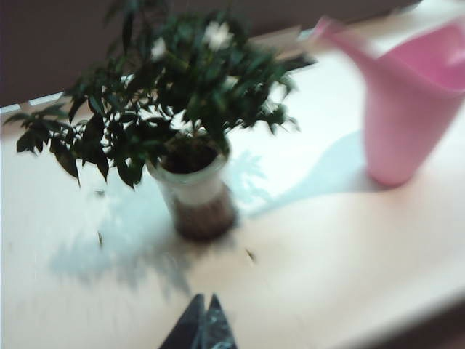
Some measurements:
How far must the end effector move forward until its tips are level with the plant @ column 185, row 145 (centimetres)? About 33.3 centimetres, forward only.
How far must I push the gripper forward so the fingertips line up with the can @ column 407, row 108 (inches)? It's 12.4 inches.
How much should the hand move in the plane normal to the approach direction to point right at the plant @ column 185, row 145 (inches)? It's 2.5 inches left and 3.8 inches down.
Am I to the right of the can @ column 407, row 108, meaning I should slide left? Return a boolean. false
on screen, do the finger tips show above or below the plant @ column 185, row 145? The finger tips appear below the plant @ column 185, row 145 in the picture.
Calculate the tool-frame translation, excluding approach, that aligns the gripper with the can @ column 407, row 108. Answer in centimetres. It's 20.4 centimetres right and 4.1 centimetres down in the gripper's frame.
